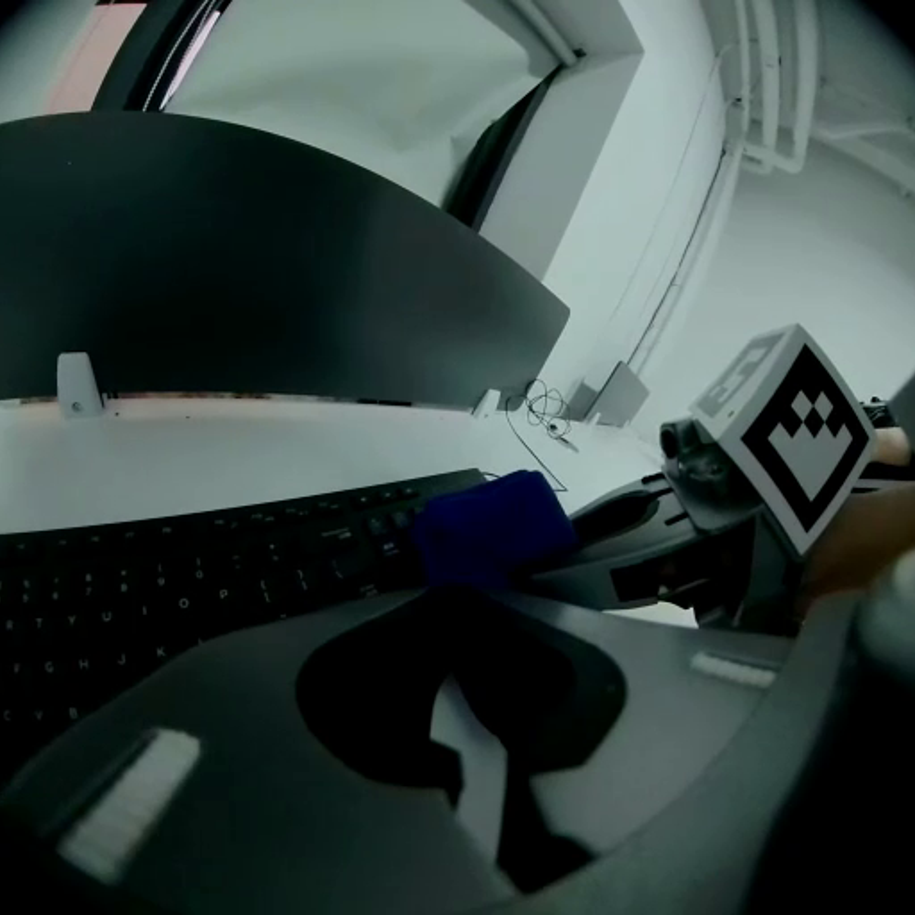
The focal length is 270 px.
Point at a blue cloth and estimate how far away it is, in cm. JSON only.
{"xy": [503, 526], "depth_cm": 14.3}
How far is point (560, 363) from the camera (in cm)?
73.9
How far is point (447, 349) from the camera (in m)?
0.365
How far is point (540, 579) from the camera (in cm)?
12.7
